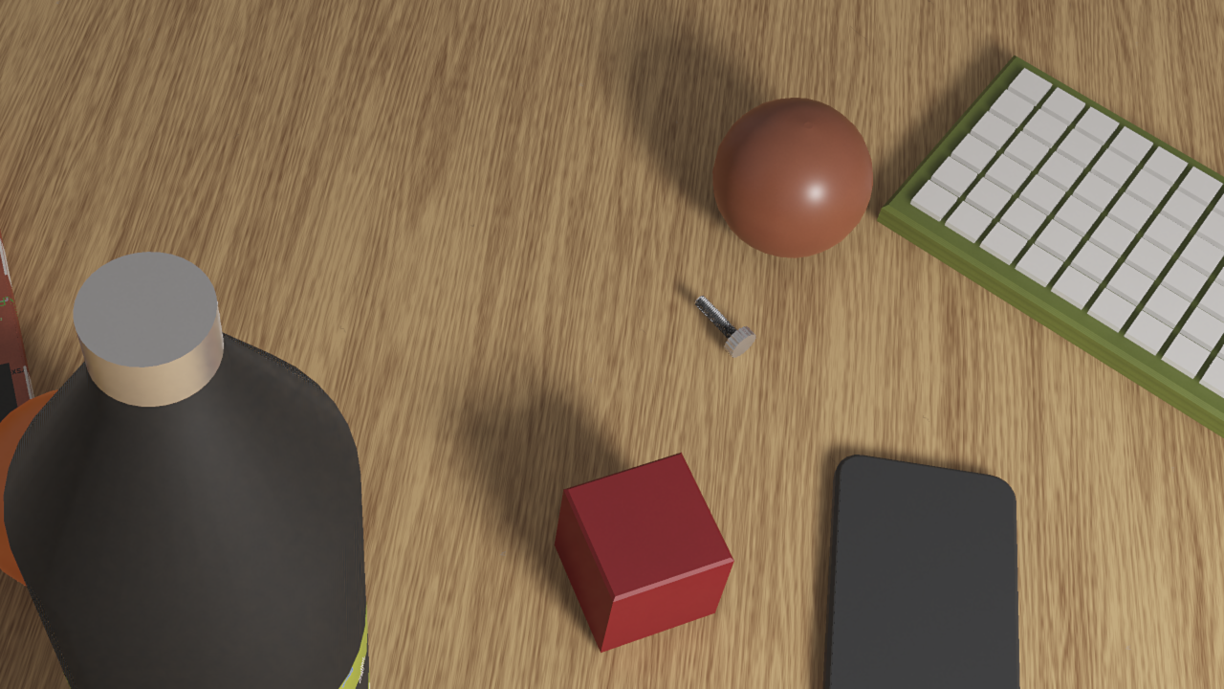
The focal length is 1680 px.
**To grasp the ball, what opening width is needed? Use a full sentence.**
The ball is roughly 7.0 centimetres across.

**Which one is more in the foreground, the bottle or the bolt? Use a full sentence.**
Weighing the bottle against the bolt for camera distance, the nearer is the bottle.

**How far is the bolt at 733,336 away from the ball at 793,177? Use a full sentence.**
The Euclidean distance from the bolt at 733,336 to the ball at 793,177 measures 7.4 centimetres.

**How far do you reckon the cube at 642,551 is from the bottle at 188,501? Use a full sentence.**
A string stretched from the cube at 642,551 to the bottle at 188,501 would measure 27.5 centimetres.

